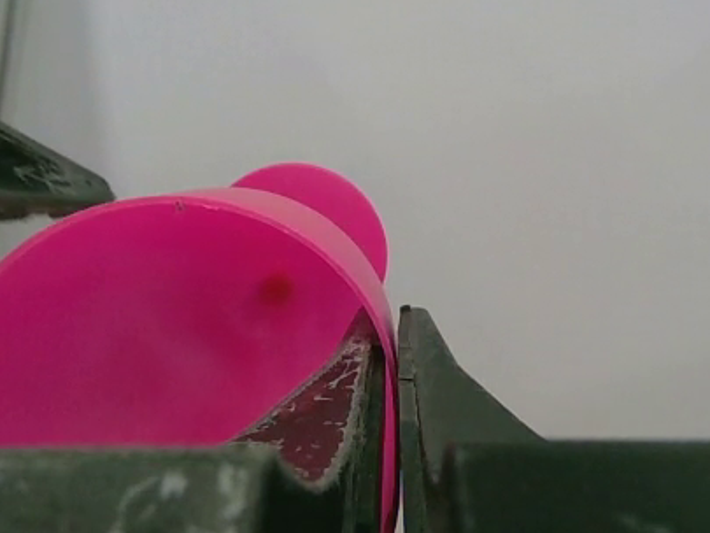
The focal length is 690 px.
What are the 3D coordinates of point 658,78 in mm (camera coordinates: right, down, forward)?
(194, -120, 418)

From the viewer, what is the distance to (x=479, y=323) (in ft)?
1.648

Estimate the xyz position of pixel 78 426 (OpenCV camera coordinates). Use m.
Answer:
(-0.059, 0.034, 0.153)

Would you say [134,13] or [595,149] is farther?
[134,13]

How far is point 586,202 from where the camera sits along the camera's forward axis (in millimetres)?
452

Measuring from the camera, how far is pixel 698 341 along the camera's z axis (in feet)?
1.395

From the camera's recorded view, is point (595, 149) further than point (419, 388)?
Yes

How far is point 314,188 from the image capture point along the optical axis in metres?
0.273

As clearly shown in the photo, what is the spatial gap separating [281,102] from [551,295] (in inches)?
10.68

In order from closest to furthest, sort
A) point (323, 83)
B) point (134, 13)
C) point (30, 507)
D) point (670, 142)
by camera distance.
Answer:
point (30, 507)
point (670, 142)
point (323, 83)
point (134, 13)

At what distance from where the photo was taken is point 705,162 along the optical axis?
41.1cm

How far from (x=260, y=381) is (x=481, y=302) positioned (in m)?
0.340

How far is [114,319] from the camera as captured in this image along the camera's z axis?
161 millimetres

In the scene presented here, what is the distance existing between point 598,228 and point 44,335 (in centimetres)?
38.3

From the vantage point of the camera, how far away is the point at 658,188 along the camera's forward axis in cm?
42.7

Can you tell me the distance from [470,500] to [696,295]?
44.5cm

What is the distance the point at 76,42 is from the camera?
0.690 m

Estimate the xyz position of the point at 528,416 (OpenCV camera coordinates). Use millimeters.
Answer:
(125, 107, 490)

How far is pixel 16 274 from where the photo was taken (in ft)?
0.428

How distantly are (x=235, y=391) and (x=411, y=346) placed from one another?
0.073 m

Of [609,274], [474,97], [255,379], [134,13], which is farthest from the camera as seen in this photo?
[134,13]

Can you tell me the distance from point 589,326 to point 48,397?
385mm

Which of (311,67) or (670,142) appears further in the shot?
(311,67)
